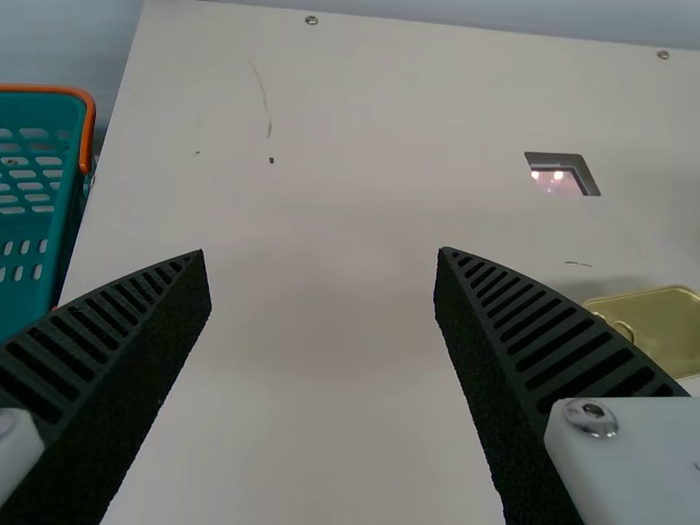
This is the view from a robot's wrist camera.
Checking the point at 468,311 against the point at 681,298, the farther from the camera turns out to be the point at 681,298.
Relative to the camera, the point at 164,234 sits at a depth of 29 centimeters.
The depth at the point at 454,487 is 24 centimeters.
The point at 590,442 is at a depth of 6 centimeters.
Comparing how far the point at 181,214 and the point at 216,438 are from the camera, the farther is the point at 181,214.
Going straight from the point at 590,442 to the point at 681,298 covers 28 centimeters.
